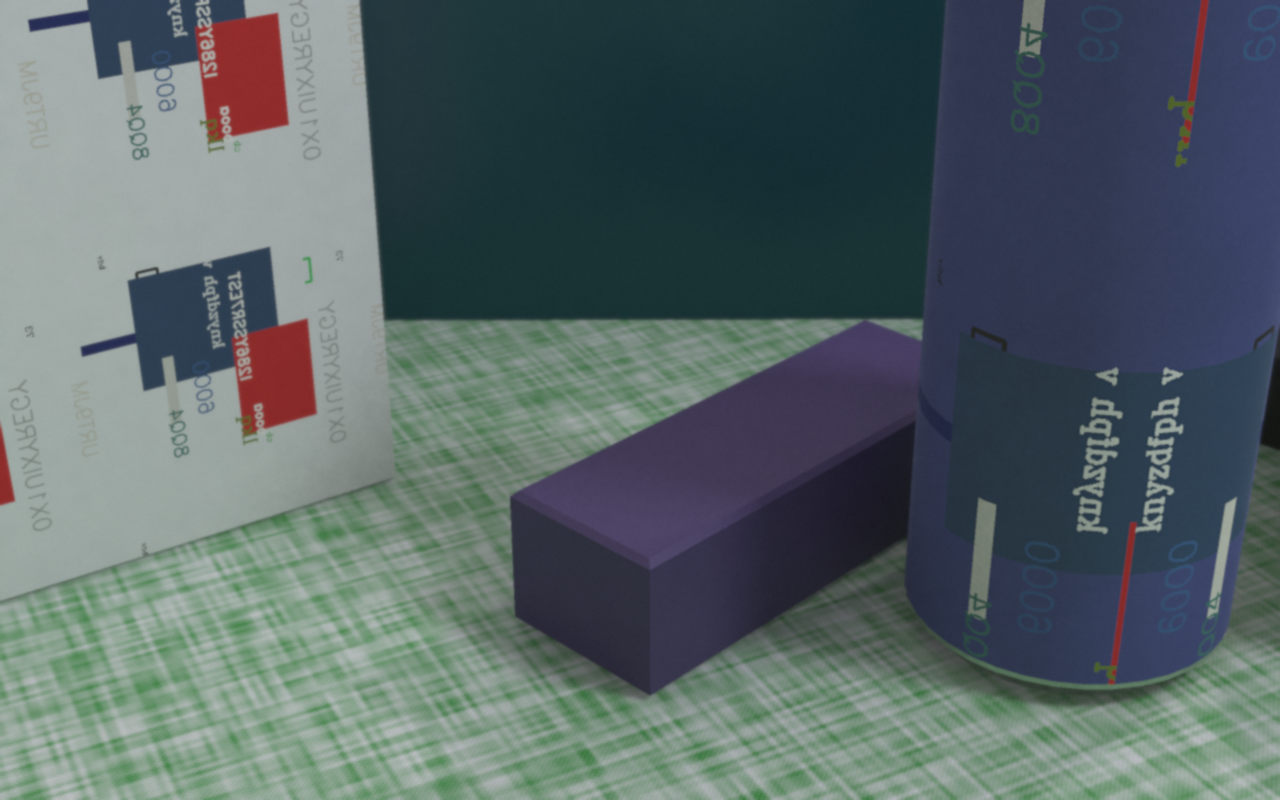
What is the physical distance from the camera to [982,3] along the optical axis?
0.254 meters

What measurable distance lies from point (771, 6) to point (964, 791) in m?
0.178

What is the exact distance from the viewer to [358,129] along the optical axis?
32.2 centimetres

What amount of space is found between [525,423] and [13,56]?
0.425 feet

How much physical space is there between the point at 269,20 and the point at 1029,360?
13.4 centimetres

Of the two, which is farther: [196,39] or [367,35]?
[367,35]

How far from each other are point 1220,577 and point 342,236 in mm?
157

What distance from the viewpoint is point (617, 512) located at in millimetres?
295

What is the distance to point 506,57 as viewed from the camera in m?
0.390

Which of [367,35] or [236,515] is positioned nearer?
[236,515]

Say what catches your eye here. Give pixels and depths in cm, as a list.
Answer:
- block (723,510): 29.6 cm

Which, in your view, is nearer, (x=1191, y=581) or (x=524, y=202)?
(x=1191, y=581)

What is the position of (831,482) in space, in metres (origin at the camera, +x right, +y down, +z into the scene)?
(0.032, 0.014, 0.311)

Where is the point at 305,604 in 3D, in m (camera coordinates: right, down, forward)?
(-0.057, 0.035, 0.318)

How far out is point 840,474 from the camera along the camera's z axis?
31.2cm

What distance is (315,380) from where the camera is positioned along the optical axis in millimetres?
337

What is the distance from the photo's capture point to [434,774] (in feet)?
0.913

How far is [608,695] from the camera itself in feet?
0.969
